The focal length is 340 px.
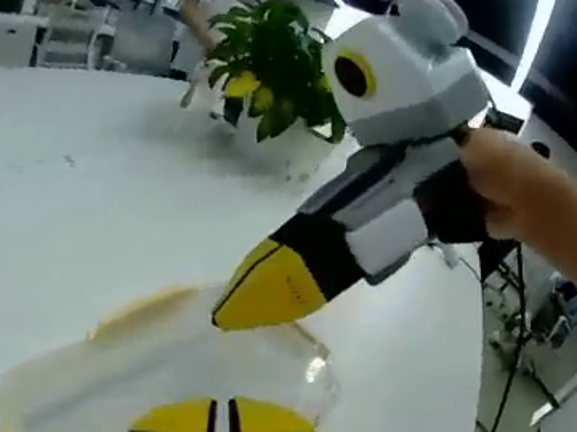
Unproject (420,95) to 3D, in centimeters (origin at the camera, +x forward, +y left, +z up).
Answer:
(13.6, -6.1, 5.4)

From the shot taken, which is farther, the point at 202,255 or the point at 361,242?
the point at 202,255

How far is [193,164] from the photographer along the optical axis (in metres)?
0.539

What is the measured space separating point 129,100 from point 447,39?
748 mm

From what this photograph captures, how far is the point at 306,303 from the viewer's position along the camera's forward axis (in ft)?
0.448

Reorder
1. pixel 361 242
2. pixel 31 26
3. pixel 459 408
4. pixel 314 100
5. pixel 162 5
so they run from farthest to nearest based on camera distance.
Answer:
1. pixel 162 5
2. pixel 31 26
3. pixel 314 100
4. pixel 459 408
5. pixel 361 242

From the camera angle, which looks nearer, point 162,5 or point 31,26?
point 31,26

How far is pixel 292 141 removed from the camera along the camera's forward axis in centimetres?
60.0

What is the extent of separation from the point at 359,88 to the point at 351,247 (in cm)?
8.2

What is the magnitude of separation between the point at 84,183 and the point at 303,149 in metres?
0.378

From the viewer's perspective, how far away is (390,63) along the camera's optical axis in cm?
13.8

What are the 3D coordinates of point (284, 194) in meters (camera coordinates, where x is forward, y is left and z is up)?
(0.602, 0.007, 0.038)

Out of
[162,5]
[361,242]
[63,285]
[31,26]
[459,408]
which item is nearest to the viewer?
[361,242]

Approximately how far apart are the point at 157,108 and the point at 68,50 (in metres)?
2.431

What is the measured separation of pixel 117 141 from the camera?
487 mm

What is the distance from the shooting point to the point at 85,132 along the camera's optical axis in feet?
1.536

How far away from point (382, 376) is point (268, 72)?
1.555 ft

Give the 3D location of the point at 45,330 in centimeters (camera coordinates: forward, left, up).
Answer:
(18.3, 16.8, -8.0)

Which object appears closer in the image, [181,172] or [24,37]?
[181,172]

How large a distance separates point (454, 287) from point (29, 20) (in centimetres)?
309.6

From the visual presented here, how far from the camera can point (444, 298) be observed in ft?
1.885

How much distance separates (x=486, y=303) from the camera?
302.5 cm

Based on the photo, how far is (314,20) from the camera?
5284 mm
